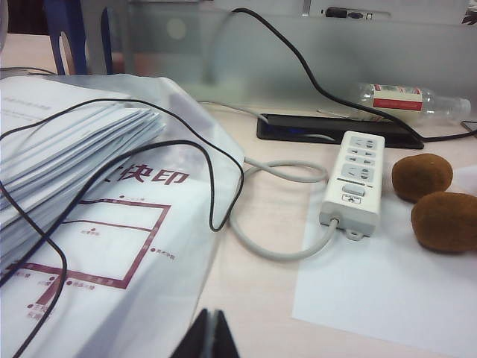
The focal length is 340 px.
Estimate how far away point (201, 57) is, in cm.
62.7
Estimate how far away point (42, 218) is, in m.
0.286
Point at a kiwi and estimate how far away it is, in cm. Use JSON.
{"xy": [443, 216], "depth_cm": 30.9}
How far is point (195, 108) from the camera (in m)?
0.456
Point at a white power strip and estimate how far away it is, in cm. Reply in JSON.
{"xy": [352, 201], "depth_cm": 34.1}
